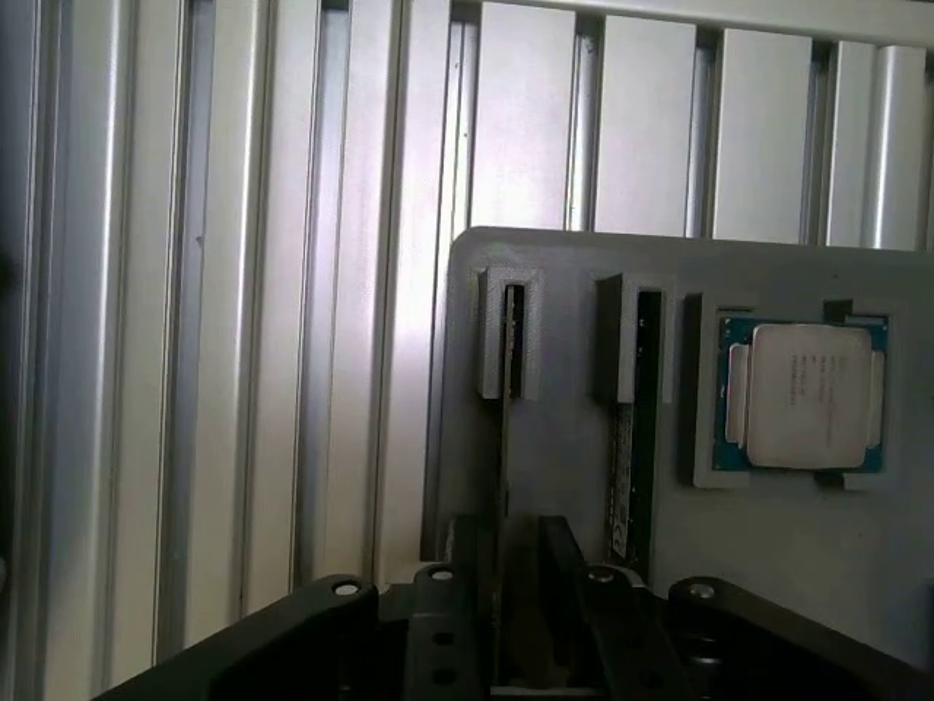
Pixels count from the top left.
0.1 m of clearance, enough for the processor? Yes.
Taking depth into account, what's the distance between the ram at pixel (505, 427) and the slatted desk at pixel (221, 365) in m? Taking depth into account, the ram and the slatted desk are 0.090 m apart.
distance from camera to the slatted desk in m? The camera is separated from the slatted desk by 0.176 m.
